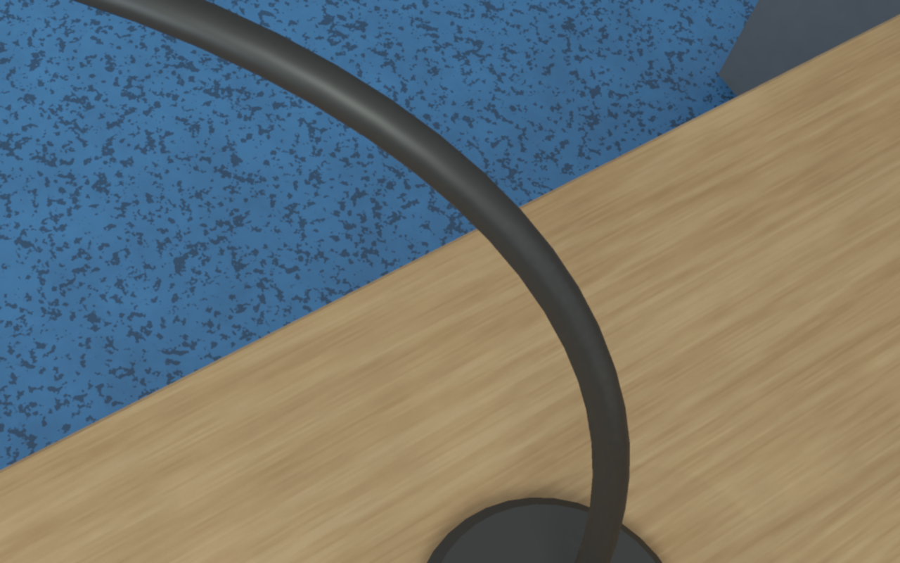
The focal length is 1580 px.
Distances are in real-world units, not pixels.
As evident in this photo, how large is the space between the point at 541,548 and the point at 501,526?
0.058 feet

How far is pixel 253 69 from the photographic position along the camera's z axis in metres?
0.392

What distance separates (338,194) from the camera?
4.889 ft

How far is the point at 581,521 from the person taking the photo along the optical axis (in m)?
0.629

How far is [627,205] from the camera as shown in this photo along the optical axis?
734 mm

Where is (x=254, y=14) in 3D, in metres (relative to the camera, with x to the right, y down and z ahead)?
(-0.194, -0.266, 1.579)

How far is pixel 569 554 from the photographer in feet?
2.036

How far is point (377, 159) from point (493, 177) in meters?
0.114

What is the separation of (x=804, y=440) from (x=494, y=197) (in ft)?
1.085

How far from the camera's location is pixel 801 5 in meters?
1.503

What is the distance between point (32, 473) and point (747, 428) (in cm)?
30.0

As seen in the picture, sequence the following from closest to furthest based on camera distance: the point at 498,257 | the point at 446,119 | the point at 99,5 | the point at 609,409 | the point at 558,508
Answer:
the point at 99,5
the point at 609,409
the point at 558,508
the point at 498,257
the point at 446,119

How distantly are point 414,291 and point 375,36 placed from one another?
941mm

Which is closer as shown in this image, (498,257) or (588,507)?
(588,507)

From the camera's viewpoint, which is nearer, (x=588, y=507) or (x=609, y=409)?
(x=609, y=409)

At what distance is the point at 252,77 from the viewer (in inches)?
60.61

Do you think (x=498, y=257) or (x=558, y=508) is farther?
(x=498, y=257)

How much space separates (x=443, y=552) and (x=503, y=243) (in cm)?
23.4

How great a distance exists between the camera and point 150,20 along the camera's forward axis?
1.287ft

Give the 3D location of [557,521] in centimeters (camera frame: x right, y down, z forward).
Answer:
(4.3, 9.5, 62.7)

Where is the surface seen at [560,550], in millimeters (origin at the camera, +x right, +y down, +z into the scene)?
(43, 105, 621)

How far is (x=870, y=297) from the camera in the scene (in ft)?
2.407

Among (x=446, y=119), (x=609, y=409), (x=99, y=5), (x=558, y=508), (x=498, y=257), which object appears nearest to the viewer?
(x=99, y=5)
